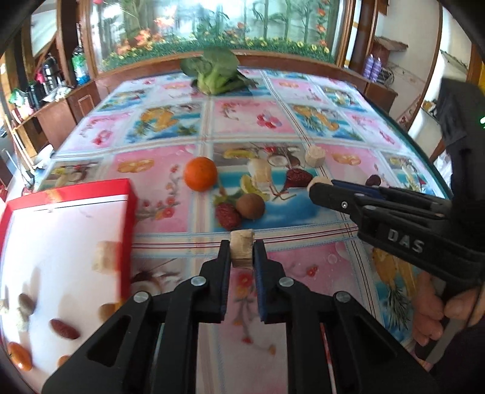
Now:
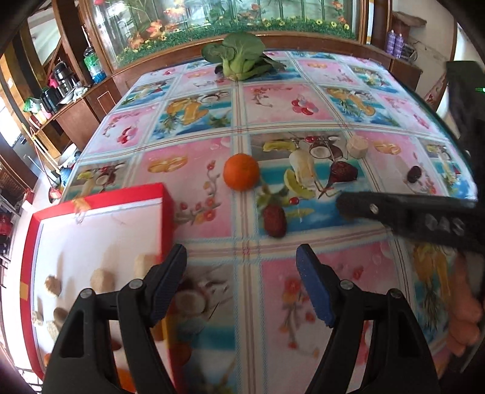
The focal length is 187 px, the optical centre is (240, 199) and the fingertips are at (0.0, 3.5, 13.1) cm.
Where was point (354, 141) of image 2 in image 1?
[312, 151]
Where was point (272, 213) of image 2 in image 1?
[226, 213]
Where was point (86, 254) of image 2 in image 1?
[52, 244]
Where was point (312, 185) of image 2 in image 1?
[267, 189]
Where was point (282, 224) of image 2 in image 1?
[235, 222]
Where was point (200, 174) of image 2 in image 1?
[164, 175]
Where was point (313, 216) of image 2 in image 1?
[266, 216]
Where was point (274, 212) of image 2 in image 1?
[229, 211]
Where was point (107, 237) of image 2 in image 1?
[73, 229]
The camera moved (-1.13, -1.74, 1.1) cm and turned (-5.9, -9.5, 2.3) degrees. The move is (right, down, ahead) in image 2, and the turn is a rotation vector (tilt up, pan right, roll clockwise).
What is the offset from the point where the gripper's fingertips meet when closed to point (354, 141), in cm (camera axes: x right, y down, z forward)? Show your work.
In image 1: (312, 151)
Lens distortion: too large to triangulate
Depth by eye ≈ 17.2 cm
Right of the camera ≈ 12.7 cm
Down from the camera ≈ -6.4 cm
From the fingertips = (right, down, depth) - fingertips = (12.7, -6.4, 17.2) - (0.0, 3.5, 13.1) = (12.7, -9.9, 4.1) cm
Between the fingers? no
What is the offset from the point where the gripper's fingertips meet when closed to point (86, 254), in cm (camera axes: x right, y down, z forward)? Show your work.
In image 1: (52, 244)
Lens distortion: too large to triangulate
Depth by eye ≈ 14.5 cm
Right of the camera ≈ -16.8 cm
Down from the camera ≈ 5.9 cm
From the fingertips = (right, down, depth) - fingertips = (-16.8, 5.9, 14.5) - (0.0, 3.5, 13.1) = (-16.8, 2.4, 1.4) cm
Between the fingers? no
